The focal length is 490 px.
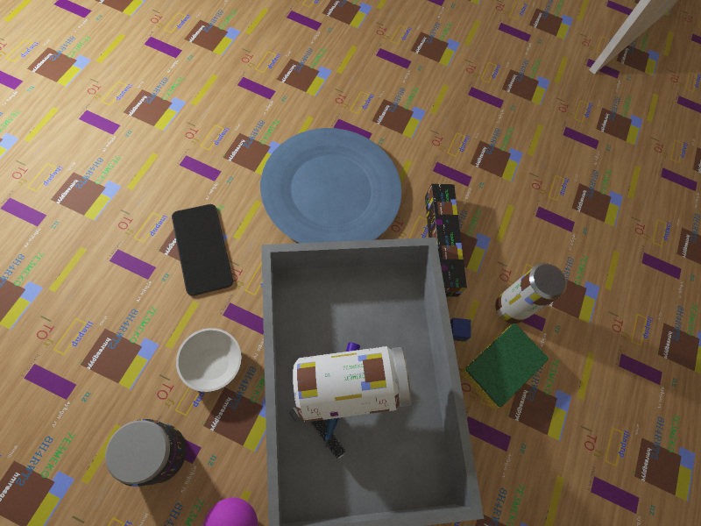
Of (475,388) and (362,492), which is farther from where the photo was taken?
(475,388)

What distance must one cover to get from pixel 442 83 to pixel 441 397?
1.963 ft

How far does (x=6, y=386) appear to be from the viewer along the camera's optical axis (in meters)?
0.672

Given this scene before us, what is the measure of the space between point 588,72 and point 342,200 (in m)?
0.603

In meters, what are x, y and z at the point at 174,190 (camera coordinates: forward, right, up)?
(0.810, -0.290, 0.119)

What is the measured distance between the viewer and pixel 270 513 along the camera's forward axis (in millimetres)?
579

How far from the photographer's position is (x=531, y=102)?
3.149 feet

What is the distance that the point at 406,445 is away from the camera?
692 mm

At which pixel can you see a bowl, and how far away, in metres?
(208, 359), 0.708 metres

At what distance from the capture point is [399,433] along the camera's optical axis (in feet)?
2.287

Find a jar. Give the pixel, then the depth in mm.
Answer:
[145, 452], 570 mm

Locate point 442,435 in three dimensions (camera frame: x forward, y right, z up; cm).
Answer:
(70.2, 13.2, -24.7)

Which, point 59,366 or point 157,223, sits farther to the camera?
point 157,223

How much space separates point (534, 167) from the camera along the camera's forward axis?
901 mm

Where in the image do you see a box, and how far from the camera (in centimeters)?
[446,236], 77.6 centimeters

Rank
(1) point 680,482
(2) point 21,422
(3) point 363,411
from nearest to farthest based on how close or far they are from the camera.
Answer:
(3) point 363,411 < (2) point 21,422 < (1) point 680,482

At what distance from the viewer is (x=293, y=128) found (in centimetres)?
88.0

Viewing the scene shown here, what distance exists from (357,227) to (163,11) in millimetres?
589

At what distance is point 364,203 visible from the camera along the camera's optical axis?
0.831 metres

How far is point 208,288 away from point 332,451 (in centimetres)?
29.9
